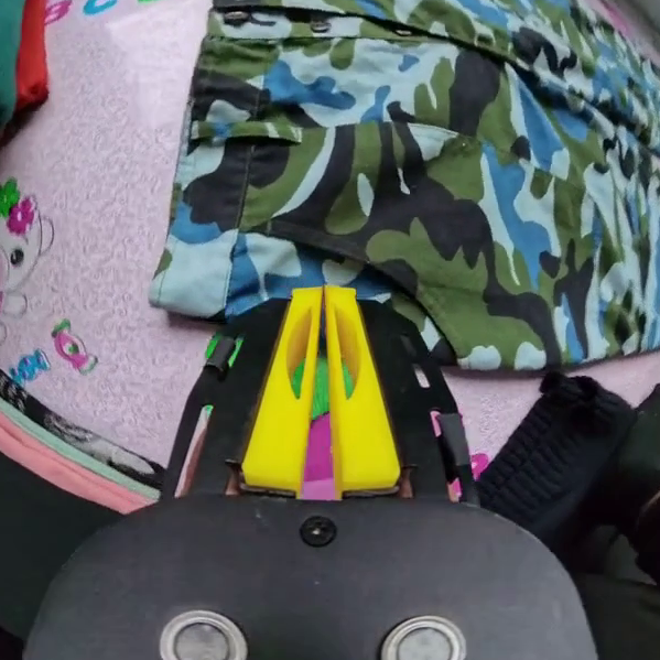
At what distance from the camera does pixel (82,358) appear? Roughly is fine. Roughly 20 centimetres.
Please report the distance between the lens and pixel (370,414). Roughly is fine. Roughly 8 centimetres.
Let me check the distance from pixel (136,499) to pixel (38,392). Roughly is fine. Roughly 13 centimetres.
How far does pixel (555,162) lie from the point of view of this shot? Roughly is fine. Roughly 26 centimetres.
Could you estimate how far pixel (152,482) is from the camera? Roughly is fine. Roughly 20 centimetres.
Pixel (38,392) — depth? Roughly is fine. Roughly 19 centimetres.
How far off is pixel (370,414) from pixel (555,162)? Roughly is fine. Roughly 36 centimetres.
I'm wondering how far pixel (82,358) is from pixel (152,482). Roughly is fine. Roughly 11 centimetres.
